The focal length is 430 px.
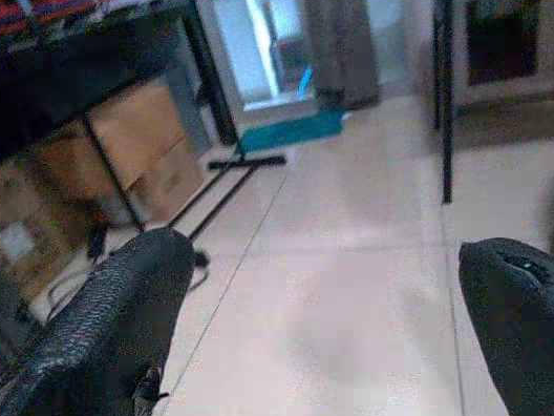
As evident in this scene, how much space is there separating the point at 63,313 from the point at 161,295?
0.061 ft

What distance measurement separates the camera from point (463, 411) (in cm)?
69.1

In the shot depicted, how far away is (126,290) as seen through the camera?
69mm

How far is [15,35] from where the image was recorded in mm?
1092

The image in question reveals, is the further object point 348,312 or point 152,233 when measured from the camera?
point 348,312

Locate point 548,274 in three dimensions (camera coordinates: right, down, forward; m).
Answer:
(0.047, 0.011, 0.071)

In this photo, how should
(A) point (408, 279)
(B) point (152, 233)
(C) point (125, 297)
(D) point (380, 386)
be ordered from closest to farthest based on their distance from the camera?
(C) point (125, 297) < (B) point (152, 233) < (D) point (380, 386) < (A) point (408, 279)

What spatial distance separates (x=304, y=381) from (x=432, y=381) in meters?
0.239

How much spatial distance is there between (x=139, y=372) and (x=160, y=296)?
0.014m

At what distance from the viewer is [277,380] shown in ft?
2.764

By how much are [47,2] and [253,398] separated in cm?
106.4

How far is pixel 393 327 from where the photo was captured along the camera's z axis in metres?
0.871

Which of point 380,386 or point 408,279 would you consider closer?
point 380,386

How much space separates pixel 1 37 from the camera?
1084 millimetres

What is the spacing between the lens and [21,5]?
99.6 cm

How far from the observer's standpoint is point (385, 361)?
0.810m

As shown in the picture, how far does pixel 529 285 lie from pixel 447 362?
80.0 centimetres

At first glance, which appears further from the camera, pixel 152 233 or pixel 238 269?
pixel 238 269

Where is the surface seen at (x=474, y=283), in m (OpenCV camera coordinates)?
(0.043, 0.016, 0.090)

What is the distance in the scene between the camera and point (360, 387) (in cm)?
78.0

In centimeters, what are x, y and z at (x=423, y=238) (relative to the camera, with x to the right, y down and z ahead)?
(37.7, 8.0, 108.3)

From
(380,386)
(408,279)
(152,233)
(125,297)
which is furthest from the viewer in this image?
(408,279)

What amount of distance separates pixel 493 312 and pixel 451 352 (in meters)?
0.800
